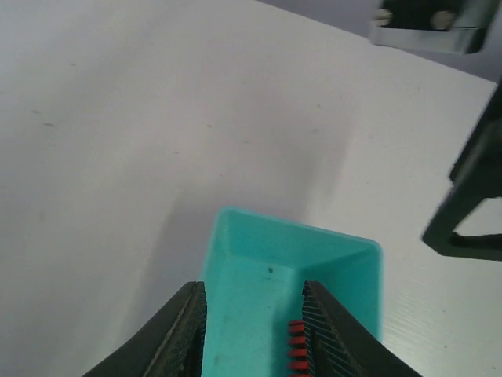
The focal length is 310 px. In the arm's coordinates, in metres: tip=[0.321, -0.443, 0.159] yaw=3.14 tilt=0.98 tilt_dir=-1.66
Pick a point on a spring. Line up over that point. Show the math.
Spring: pixel (297, 349)
Where the gripper would land: (228, 341)
Error right in the picture ≈ 0.050 m
Error up in the picture ≈ -0.005 m
Picture right, in the arm's axes = (cos(yaw), sin(yaw)) = (cos(3.14), sin(3.14)) = (-1.000, 0.002)
Picture up, in the arm's axes = (-sin(yaw), cos(yaw)) = (-0.002, -1.000)
Move = error right × picture right + error up × picture up = 0.050 × (-1.000, 0.002) + (-0.005) × (-0.002, -1.000) = (-0.050, 0.005) m
New position = tip + move = (0.321, -0.443) + (-0.050, 0.005) = (0.271, -0.438) m
Length of the move = √((-0.050)² + 0.005²) = 0.050 m
Already lined up (within 0.02 m)? 0.050 ≥ 0.02, so no
